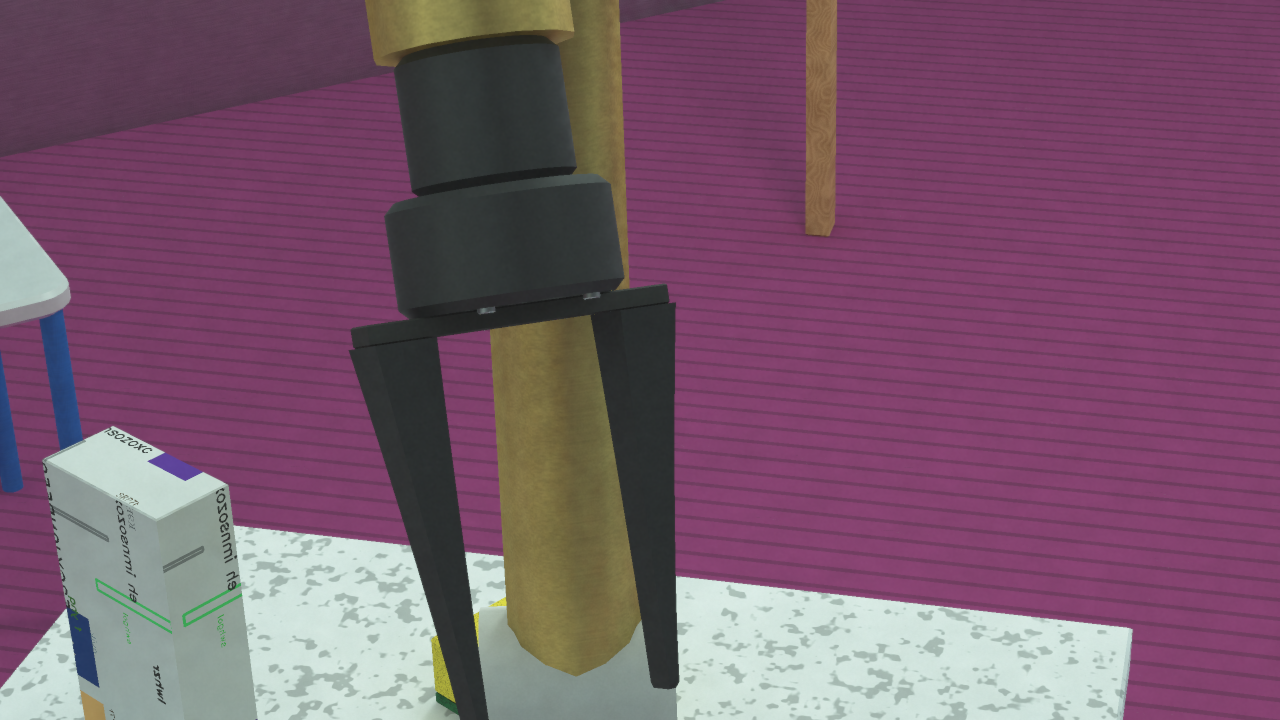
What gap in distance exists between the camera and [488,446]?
3.376 metres

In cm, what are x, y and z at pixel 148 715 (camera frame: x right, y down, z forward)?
(-24.4, 17.6, 121.2)

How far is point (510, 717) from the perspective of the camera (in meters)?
1.027

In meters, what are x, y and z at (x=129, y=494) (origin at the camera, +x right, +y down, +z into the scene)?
(-0.242, 0.064, 1.157)

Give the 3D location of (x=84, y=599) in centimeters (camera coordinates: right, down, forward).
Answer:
(-27.6, 11.9, 121.3)

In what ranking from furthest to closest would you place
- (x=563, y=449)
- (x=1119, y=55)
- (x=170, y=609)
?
1. (x=1119, y=55)
2. (x=170, y=609)
3. (x=563, y=449)

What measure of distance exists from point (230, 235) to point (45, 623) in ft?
3.717

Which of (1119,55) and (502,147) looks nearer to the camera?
(502,147)

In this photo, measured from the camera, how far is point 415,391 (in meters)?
0.676

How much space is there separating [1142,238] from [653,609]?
129.95 inches

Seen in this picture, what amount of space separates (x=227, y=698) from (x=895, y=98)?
3389 mm

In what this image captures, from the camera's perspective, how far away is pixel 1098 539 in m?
3.120

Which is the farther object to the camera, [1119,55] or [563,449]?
[1119,55]

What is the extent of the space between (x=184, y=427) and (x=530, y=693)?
249.4 centimetres

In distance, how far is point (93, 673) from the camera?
123.6 centimetres

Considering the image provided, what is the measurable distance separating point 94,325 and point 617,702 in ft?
9.326

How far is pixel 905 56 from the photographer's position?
183.14 inches

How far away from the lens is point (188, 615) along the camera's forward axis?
1169mm

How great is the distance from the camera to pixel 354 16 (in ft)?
14.986

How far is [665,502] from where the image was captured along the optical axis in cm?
71.6

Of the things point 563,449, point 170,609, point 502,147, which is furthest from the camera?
point 170,609

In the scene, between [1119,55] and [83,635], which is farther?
[1119,55]

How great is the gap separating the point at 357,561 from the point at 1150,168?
296.7 cm
